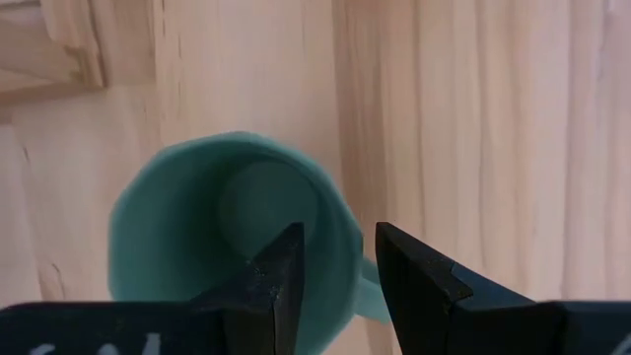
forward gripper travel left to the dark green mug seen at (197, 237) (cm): 4.7
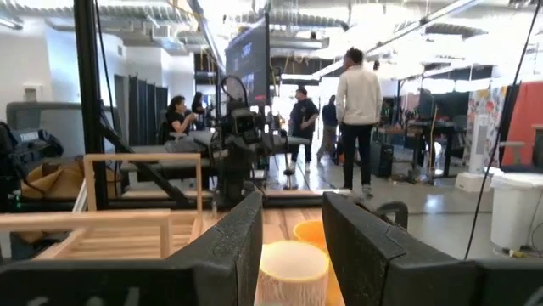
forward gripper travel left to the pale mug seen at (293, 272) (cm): 13.0
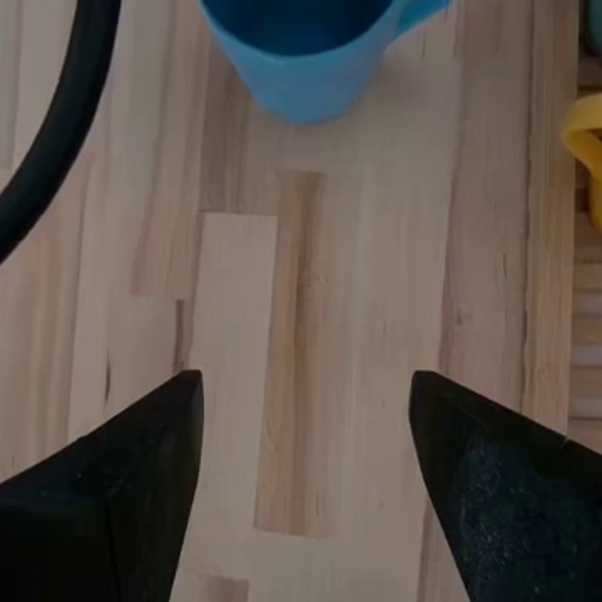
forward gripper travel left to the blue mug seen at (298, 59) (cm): 12.7
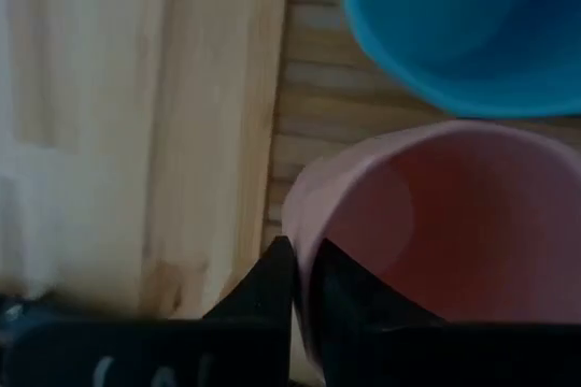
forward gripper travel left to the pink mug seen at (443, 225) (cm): 4.3
